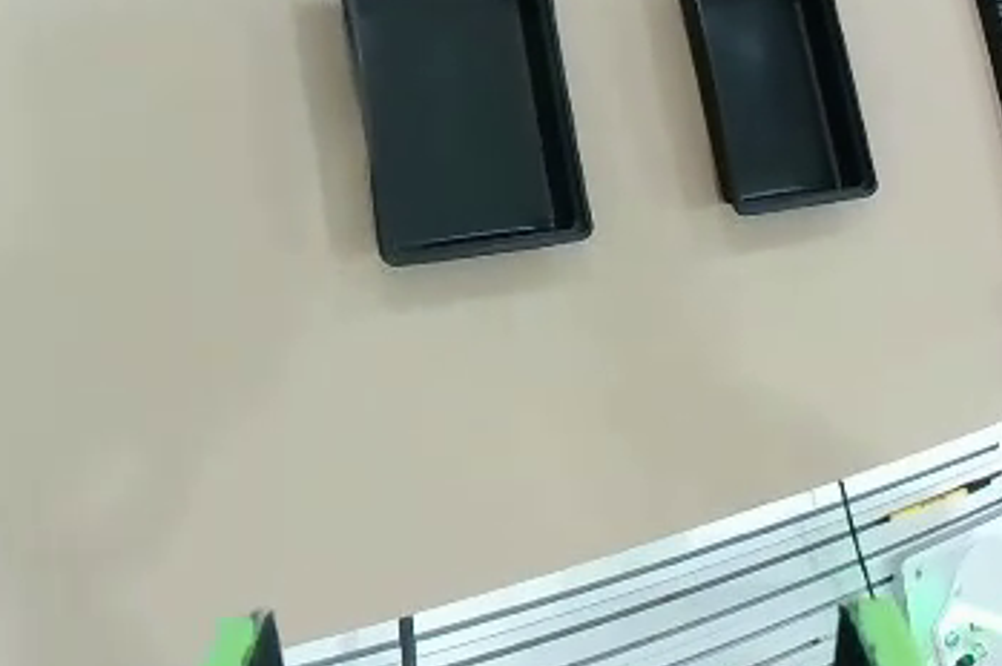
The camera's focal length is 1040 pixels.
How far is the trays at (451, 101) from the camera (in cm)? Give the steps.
Actual size ≈ 13.1 cm
Edge pixels: (363, 114), (567, 85)
Apparent size = √((567 − 363)² + (114 − 85)²) = 206 px
Depth = focal length × actual size ÷ apparent size = 1040 × 13.1 ÷ 206 = 66.1 cm
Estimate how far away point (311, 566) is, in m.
0.577
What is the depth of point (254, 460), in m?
0.569
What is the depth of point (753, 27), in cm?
75.8
